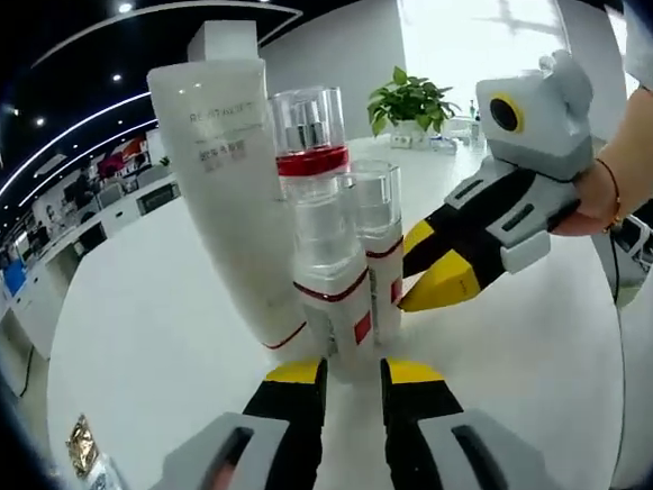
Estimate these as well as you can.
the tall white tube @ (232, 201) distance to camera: 9.3 cm
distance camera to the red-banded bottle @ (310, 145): 12.2 cm
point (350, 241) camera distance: 9.6 cm
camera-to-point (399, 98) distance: 83.2 cm
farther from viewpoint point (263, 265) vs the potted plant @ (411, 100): the potted plant @ (411, 100)
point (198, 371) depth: 15.2 cm
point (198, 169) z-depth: 8.0 cm
